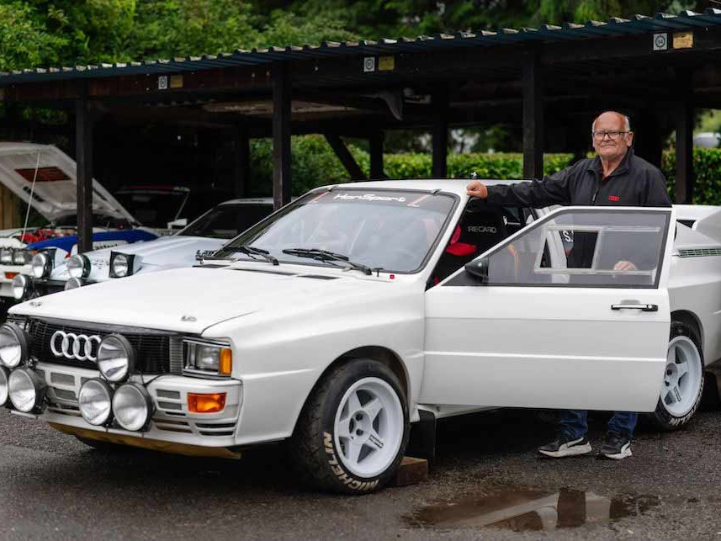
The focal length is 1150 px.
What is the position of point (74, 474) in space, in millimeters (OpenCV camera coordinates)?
(-1505, 1076, 6076)

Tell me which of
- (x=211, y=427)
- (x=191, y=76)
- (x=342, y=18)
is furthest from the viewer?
(x=342, y=18)

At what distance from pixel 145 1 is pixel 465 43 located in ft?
46.5

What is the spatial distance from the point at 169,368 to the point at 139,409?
23cm

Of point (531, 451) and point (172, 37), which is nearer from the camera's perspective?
point (531, 451)

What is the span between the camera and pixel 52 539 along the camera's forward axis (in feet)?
16.3

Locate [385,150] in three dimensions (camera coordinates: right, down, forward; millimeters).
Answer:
(698, -3326, 31806)

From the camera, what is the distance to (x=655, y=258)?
6.13 meters

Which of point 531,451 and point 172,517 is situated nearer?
point 172,517

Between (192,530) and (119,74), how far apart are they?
863cm

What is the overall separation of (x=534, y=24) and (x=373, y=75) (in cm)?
1265

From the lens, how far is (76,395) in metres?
5.46

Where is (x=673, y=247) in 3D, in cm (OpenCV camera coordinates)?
(197, -14, 720)

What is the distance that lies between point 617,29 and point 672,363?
3.12 metres

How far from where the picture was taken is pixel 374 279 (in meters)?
6.00

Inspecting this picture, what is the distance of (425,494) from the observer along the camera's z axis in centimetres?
576

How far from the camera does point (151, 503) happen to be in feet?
18.2

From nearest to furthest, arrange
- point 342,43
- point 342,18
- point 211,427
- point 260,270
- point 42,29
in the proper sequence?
point 211,427 < point 260,270 < point 342,43 < point 42,29 < point 342,18

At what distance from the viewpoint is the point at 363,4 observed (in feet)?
90.4

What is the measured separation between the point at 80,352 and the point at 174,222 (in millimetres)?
7966

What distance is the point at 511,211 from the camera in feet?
22.9

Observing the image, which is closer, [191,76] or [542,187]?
[542,187]

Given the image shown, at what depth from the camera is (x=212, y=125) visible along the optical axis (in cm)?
1799
